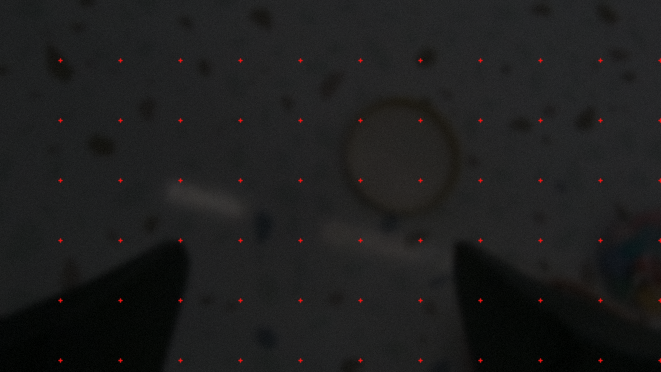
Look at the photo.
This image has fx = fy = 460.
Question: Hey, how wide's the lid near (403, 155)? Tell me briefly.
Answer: It measures about 85 mm.

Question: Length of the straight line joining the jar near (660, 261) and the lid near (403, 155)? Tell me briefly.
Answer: It comes to 188 mm.

